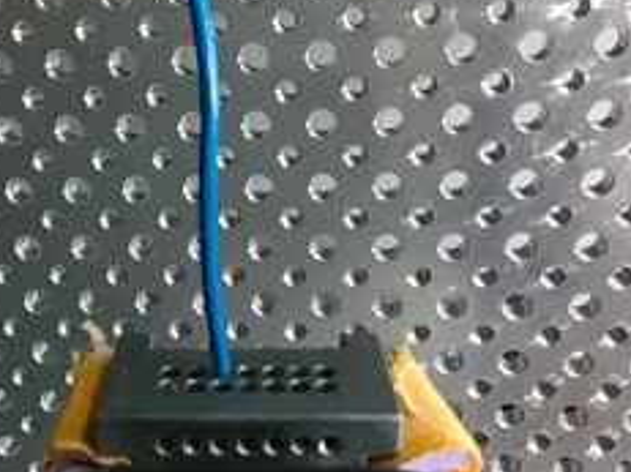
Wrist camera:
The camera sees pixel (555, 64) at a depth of 0.24 m.
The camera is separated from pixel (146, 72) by 0.25 m.
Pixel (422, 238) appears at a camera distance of 0.26 m.
